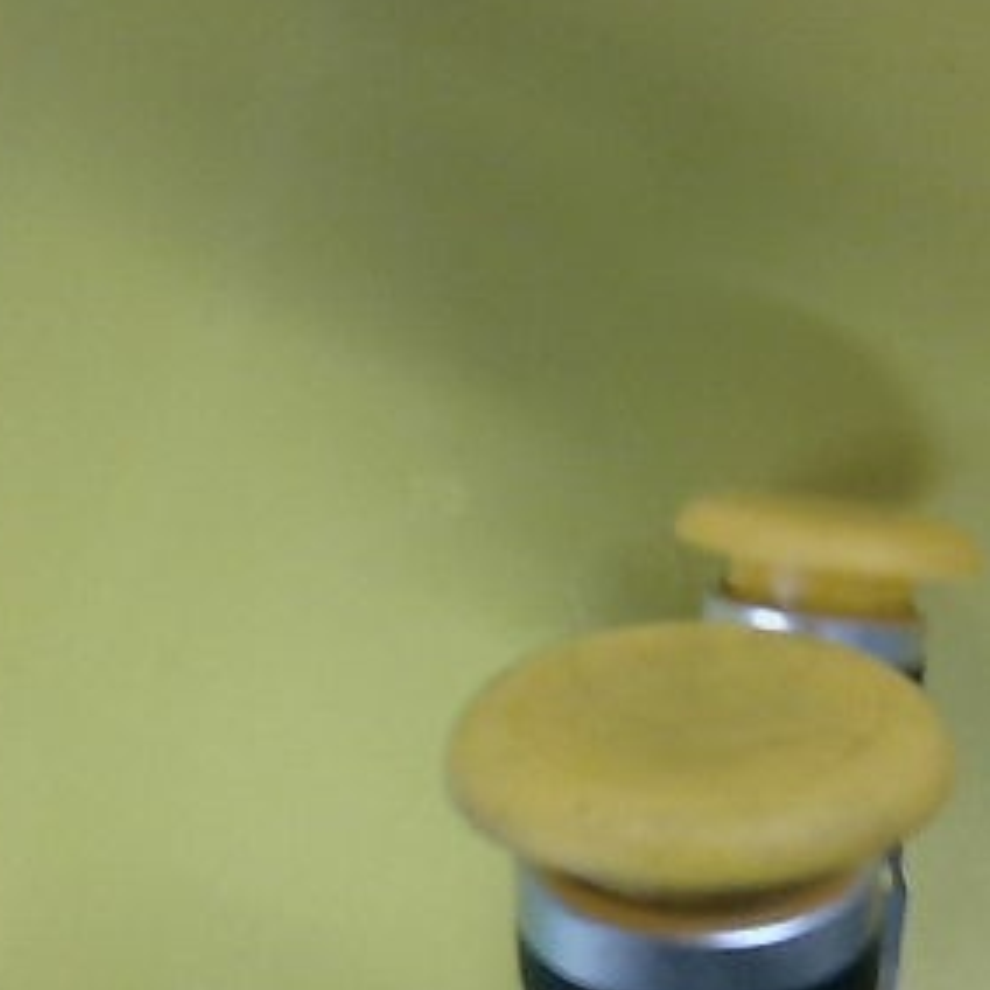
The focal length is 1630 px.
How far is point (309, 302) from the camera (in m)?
0.23
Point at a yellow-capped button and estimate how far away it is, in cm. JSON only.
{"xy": [683, 764], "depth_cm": 12.7}
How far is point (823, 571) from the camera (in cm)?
20.0
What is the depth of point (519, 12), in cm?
22.3
